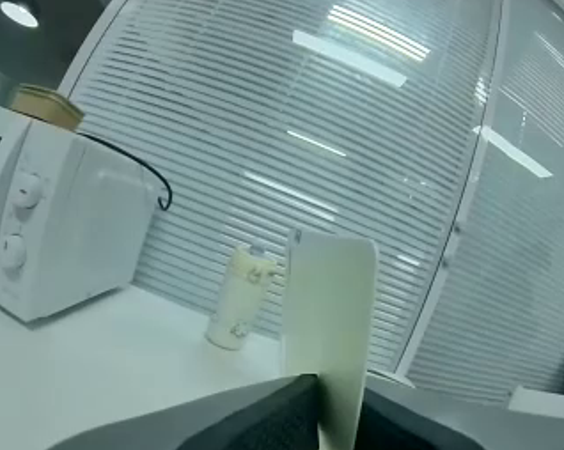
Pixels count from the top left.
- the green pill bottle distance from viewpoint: Not in frame
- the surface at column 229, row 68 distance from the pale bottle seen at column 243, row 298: 0.55 m
